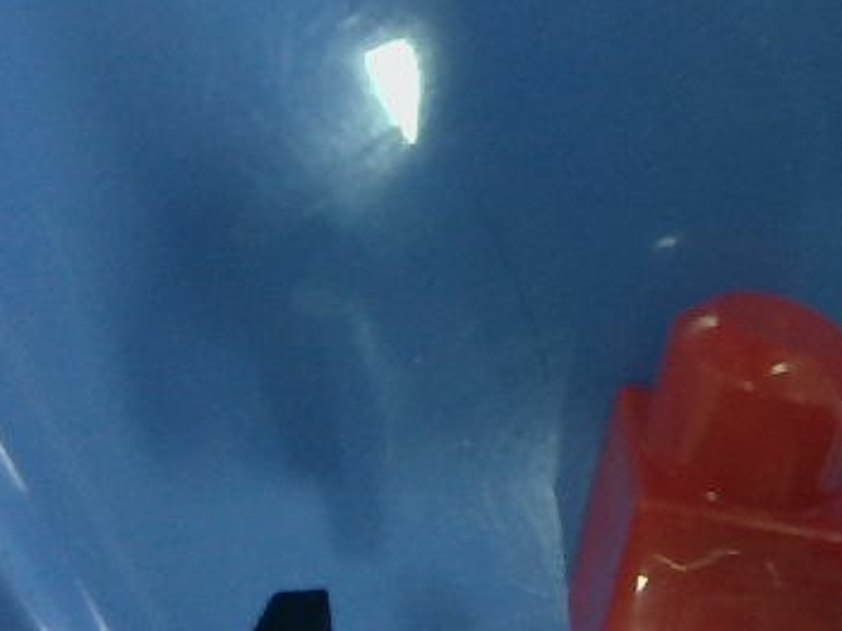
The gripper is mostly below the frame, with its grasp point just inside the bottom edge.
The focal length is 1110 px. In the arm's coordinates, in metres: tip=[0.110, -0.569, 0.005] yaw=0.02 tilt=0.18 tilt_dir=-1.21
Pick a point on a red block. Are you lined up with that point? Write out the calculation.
Red block: at (728, 543)
Spot straight below the gripper: (663, 612)
Error right in the image ≈ 0.004 m
Error up in the image ≈ 0.023 m
Image right, in the arm's axes = (cos(yaw), sin(yaw)) = (cos(0.02), sin(0.02)) = (1.000, 0.020)
Image up, in the arm's axes = (-sin(yaw), cos(yaw)) = (-0.020, 1.000)
Move = error right × image right + error up × image up = 0.004 × (1.000, 0.020) + 0.023 × (-0.020, 1.000) = (0.004, 0.023) m
Goal = tip + move = (0.110, -0.569) + (0.004, 0.023) = (0.114, -0.546) m
Length of the move = √(0.004² + 0.023²) = 0.023 m
Lined up (within 0.02 m)? 0.023 ≥ 0.02, so no
